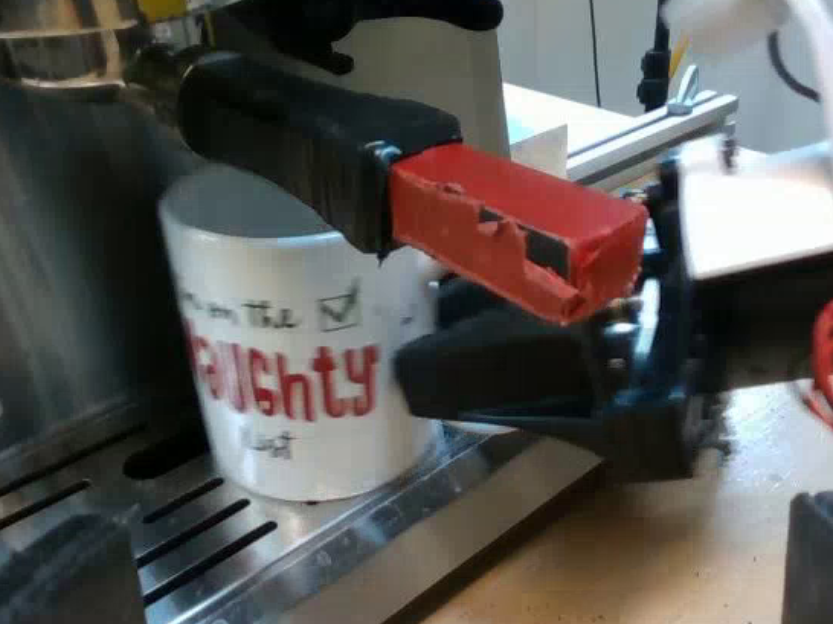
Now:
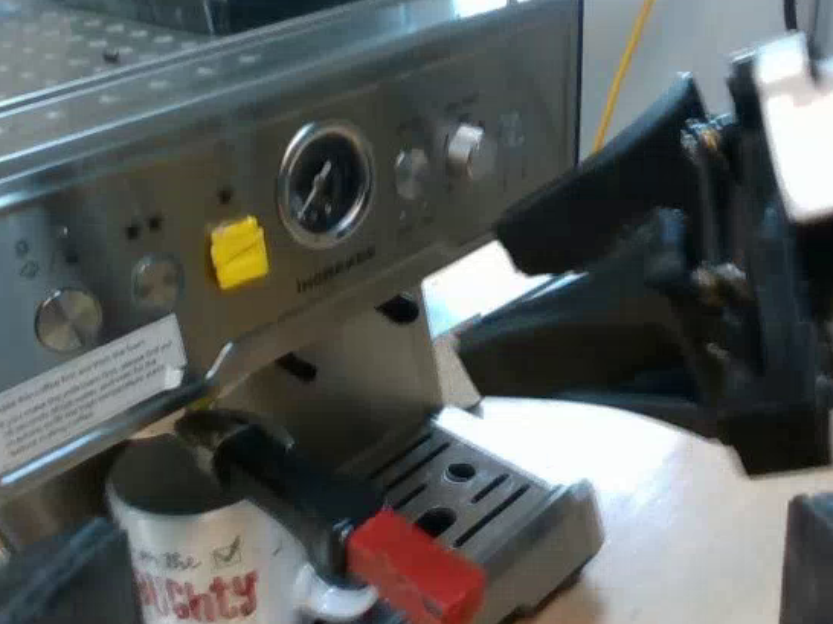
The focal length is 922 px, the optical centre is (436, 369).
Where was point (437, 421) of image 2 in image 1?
hidden
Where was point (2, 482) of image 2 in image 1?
out of view
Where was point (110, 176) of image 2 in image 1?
out of view
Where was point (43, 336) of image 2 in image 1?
out of view
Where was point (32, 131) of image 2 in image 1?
out of view
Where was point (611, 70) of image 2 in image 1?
out of view
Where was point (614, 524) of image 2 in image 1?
hidden
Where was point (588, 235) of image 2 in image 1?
out of view
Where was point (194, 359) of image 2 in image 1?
out of view
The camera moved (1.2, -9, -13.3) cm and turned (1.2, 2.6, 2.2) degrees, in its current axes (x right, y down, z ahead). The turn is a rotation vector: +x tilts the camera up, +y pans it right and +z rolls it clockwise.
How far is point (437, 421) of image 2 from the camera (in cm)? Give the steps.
In image 1: hidden, so can't triangulate
Depth ~ 59.6 cm
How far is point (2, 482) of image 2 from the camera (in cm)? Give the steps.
In image 1: out of view, so can't triangulate
Depth ~ 27.7 cm
